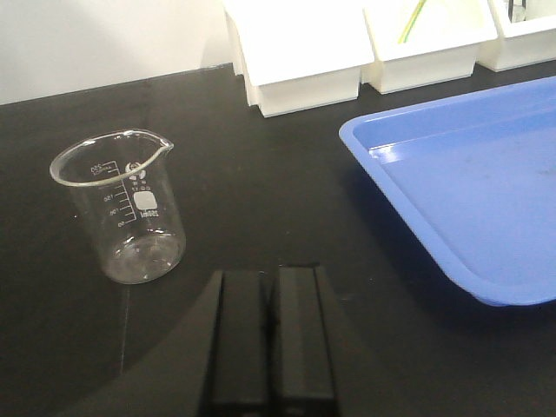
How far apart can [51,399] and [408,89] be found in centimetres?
51.4

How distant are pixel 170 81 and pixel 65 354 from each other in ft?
1.747

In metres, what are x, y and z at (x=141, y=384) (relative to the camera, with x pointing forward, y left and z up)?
(0.068, 0.020, -0.030)

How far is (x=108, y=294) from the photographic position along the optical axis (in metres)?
0.327

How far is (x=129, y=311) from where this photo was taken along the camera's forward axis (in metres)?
0.311

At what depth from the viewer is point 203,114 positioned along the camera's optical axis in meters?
0.595

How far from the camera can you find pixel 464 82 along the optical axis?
0.568 meters

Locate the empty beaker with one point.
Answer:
[122,208]

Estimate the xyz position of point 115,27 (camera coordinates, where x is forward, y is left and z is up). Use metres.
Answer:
(0.704, 0.256, 0.271)

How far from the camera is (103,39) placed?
27.97 inches

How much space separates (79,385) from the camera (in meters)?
0.267

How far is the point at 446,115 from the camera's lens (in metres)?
0.451

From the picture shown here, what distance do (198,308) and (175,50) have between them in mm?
719

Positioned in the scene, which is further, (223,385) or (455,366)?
(455,366)

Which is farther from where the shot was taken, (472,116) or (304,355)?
(472,116)

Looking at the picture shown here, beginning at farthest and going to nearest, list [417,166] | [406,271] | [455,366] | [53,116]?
[53,116] > [417,166] > [406,271] > [455,366]

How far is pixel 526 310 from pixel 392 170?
17.9cm

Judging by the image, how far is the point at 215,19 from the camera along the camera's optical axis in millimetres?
729
